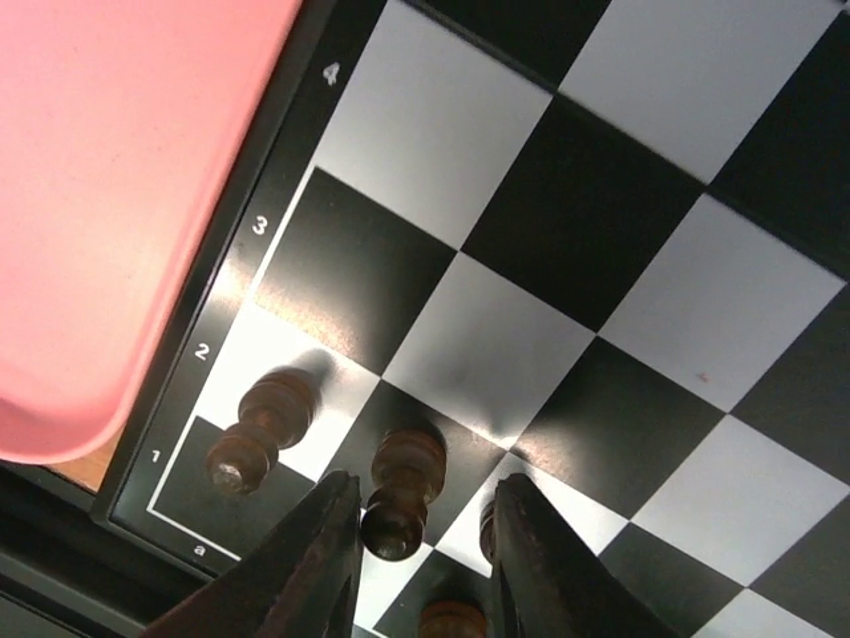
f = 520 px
How far to go forward till I'm level with the dark brown pawn @ 408,464? Approximately 11 mm.
how far should the hand go to the side and up or down to be in front of the pink tray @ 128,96 You'd go 66 mm to the left and 67 mm up.
Find: distance between gripper tips and the board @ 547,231. Looks like 54 mm.
How far does the TCP still need to travel forward to reach the level of the pink tray? 48 mm more.
